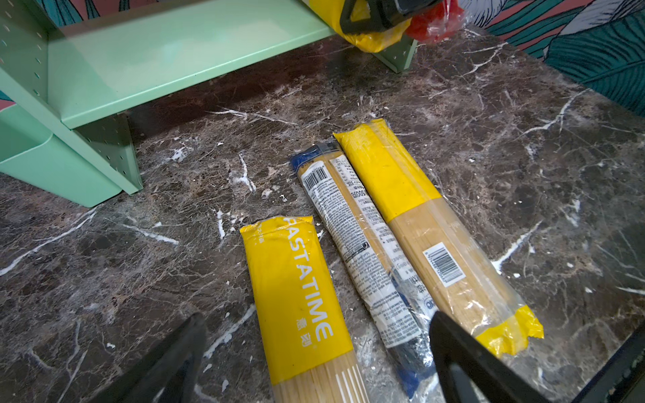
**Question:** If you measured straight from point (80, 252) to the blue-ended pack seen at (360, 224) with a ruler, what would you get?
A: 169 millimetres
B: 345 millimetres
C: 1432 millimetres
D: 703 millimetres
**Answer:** B

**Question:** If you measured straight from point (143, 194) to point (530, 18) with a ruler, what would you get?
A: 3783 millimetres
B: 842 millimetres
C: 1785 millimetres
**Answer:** B

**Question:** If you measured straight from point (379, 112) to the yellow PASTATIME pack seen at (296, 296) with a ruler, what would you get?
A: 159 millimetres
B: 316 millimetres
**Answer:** B

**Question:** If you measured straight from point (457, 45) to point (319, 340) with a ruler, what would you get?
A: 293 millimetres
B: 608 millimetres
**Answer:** B

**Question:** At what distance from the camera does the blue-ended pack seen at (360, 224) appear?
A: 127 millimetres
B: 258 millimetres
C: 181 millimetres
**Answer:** B

